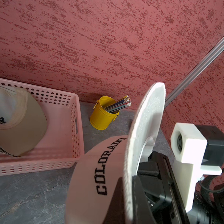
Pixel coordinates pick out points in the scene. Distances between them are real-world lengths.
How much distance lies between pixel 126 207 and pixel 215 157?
0.104 meters

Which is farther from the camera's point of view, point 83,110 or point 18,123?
point 83,110

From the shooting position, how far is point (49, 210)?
1.164 ft

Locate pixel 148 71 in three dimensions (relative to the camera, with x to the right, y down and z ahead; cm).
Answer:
(18.5, -19.1, 61.7)

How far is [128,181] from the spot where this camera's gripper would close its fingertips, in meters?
0.024

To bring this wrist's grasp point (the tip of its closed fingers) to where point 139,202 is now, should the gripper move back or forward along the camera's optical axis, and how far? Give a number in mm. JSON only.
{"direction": "back", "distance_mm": 28}

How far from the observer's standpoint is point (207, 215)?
15.1cm

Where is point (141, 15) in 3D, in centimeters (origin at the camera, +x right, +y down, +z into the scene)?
(10.0, -30.5, 41.6)

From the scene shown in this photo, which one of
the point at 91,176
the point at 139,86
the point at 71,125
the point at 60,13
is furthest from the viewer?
the point at 139,86

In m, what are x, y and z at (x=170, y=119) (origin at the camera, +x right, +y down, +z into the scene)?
(0.403, 0.047, 0.813)

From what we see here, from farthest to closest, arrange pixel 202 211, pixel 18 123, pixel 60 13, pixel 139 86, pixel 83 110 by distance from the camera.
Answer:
pixel 139 86
pixel 83 110
pixel 18 123
pixel 60 13
pixel 202 211

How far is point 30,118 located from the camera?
0.434 m

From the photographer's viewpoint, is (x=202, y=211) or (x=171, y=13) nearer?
(x=202, y=211)

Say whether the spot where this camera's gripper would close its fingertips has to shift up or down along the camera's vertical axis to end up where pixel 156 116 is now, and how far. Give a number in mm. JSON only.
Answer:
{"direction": "up", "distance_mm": 43}

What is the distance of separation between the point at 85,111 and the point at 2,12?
1.236ft

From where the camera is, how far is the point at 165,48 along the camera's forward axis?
534mm

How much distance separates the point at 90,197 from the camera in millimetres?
115

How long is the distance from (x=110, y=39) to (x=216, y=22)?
0.478m

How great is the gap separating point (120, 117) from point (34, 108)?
38.6 centimetres

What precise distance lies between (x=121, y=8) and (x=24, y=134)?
1.522 ft

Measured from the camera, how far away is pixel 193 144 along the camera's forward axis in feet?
0.358

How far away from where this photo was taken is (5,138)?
0.355 metres

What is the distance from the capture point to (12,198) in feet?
1.120

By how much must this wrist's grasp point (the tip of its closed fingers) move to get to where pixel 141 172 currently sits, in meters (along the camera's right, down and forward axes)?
(0.024, 0.022, 0.062)

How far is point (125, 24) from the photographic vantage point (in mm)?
428

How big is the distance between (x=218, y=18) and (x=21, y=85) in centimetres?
79.6

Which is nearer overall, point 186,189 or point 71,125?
point 186,189
